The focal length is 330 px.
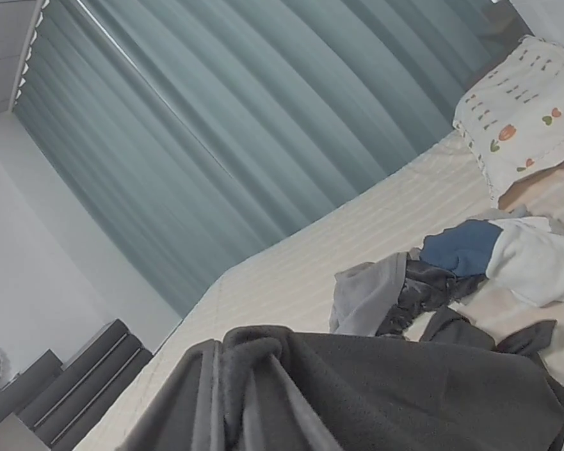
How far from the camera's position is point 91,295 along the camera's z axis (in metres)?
2.772

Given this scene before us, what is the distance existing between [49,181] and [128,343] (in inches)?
67.67

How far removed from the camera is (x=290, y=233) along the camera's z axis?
2.177m

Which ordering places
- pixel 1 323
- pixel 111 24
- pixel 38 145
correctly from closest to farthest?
pixel 111 24, pixel 1 323, pixel 38 145

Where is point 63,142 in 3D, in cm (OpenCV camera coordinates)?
(-198.3, -71.0, 253.2)

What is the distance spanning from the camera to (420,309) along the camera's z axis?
0.657 m

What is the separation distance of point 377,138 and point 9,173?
310.1 centimetres

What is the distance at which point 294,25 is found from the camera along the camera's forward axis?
147.7cm

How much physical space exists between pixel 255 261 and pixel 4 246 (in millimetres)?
2533

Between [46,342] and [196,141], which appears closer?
[196,141]

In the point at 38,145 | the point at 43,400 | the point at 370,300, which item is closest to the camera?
the point at 370,300

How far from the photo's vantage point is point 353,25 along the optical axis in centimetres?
140.7

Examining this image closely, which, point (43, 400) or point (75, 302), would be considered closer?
point (43, 400)

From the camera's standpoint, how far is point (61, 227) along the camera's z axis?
104.38 inches

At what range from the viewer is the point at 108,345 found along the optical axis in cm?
261.6

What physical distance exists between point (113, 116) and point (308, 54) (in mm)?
1536

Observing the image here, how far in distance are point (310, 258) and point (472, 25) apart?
4.123 ft

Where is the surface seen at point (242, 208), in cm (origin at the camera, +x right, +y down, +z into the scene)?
(-26.1, -11.1, 220.5)

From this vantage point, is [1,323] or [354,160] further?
[1,323]

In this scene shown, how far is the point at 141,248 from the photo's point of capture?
285.8cm

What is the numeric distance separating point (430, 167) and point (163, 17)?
5.445 feet

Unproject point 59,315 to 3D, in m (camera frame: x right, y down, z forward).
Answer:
(-2.035, 0.919, 2.666)

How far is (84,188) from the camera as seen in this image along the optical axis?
2.736 m
